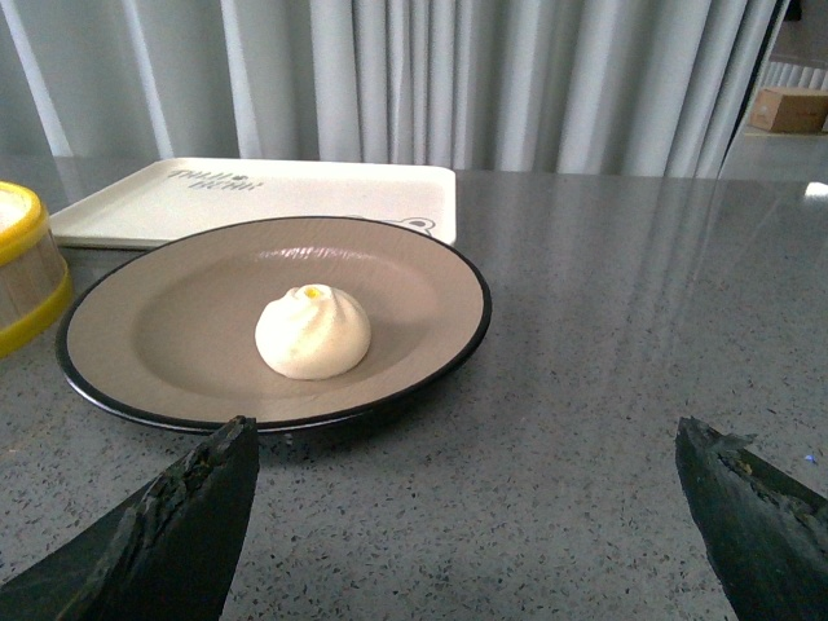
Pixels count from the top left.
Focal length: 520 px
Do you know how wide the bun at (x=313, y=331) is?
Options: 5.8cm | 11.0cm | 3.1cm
5.8cm
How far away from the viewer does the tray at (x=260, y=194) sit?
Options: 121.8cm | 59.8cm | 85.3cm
59.8cm
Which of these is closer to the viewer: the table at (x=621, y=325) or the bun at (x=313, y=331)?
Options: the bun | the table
the bun
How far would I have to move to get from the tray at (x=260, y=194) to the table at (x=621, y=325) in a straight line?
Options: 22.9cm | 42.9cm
42.9cm
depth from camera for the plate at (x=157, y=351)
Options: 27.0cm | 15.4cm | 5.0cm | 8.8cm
27.0cm
